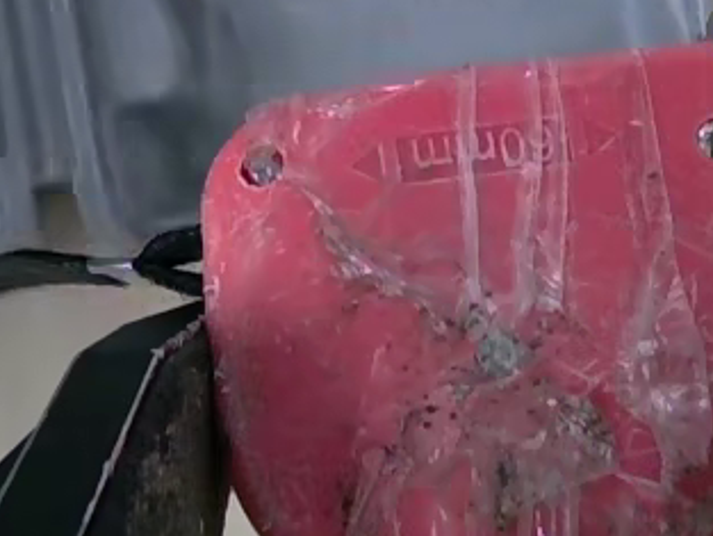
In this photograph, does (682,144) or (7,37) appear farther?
(7,37)

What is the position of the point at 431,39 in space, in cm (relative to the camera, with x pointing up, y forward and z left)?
(4.1, 16.0, -1.3)

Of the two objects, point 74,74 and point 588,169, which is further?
point 74,74

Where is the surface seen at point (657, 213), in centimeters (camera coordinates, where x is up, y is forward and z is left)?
(0.5, 8.6, -2.9)

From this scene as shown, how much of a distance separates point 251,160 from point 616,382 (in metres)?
0.04

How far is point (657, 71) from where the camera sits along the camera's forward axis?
9.0 cm

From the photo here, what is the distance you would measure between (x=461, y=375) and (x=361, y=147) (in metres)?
0.03

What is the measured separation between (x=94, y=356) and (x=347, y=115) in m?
0.03

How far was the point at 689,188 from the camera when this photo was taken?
8.6cm

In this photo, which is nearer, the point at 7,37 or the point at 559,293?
the point at 559,293

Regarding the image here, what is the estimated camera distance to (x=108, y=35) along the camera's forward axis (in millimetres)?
154

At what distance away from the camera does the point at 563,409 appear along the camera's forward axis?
8.2 cm

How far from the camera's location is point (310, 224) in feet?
0.29

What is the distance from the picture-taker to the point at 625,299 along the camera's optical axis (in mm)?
84

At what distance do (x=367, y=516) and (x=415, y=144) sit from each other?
0.04m

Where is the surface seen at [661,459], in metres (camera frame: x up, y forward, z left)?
(-0.018, 0.081, -0.028)

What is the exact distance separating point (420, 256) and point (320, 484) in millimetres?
24

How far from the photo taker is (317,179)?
9.0cm

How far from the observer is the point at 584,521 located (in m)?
0.08

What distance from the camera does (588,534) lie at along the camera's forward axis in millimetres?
80
